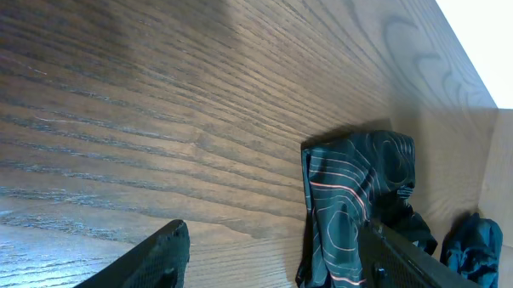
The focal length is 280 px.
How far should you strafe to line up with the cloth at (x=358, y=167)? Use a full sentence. In the left-right direction, the cloth at (x=358, y=167) is displaced from the claw by 8.5 cm to the right.
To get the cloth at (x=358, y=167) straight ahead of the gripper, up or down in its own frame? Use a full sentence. To aim directly at the cloth at (x=358, y=167), the end effector must shift, in its own frame, down.
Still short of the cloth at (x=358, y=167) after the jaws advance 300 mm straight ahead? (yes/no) no
